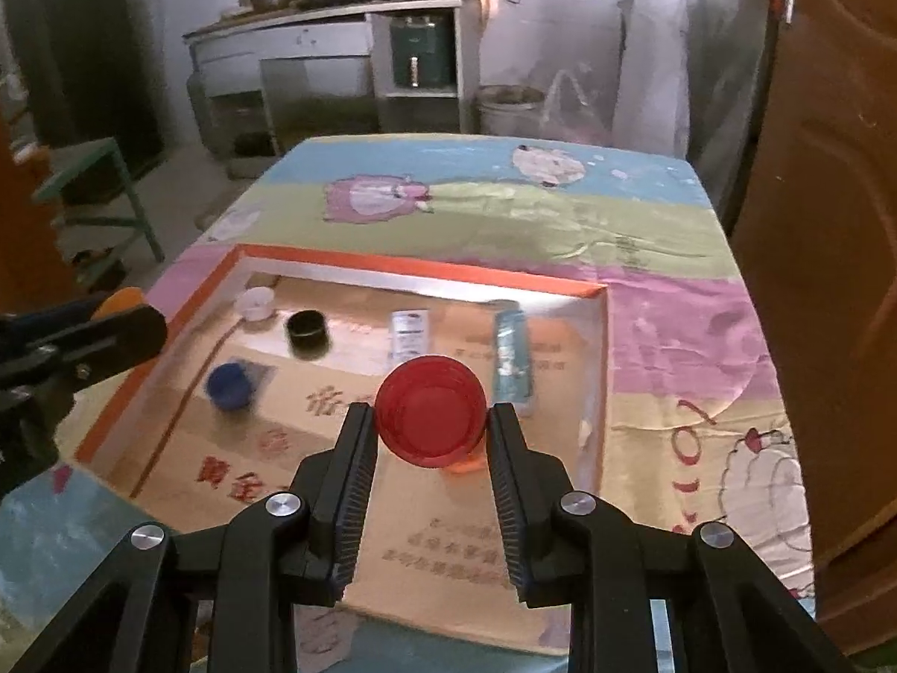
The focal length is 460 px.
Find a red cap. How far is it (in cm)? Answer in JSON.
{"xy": [430, 411], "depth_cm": 11.7}
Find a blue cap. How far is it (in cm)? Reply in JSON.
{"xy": [229, 384], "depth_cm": 26.8}
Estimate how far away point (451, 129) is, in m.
1.709
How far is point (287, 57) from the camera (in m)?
1.581
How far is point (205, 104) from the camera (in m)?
1.875
